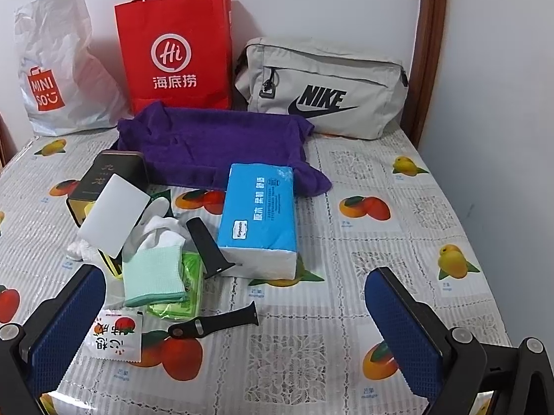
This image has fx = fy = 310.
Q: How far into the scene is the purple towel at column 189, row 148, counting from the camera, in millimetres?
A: 567 mm
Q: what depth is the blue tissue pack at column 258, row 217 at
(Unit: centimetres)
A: 34.6 cm
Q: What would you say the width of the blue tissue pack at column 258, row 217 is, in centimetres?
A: 8.4 cm
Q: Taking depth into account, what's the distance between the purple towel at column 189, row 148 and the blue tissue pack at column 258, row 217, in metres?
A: 0.269 m
